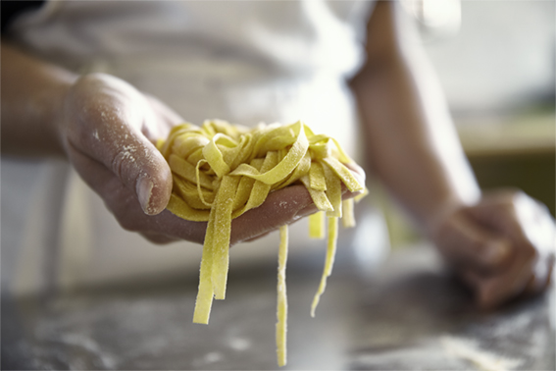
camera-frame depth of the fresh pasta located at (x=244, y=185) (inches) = 17
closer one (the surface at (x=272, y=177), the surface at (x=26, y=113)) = surface at (x=272, y=177)
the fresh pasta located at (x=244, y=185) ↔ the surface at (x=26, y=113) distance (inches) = 9
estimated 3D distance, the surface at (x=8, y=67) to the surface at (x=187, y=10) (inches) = 6
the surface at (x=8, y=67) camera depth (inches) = 23
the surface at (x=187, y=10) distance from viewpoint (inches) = 25
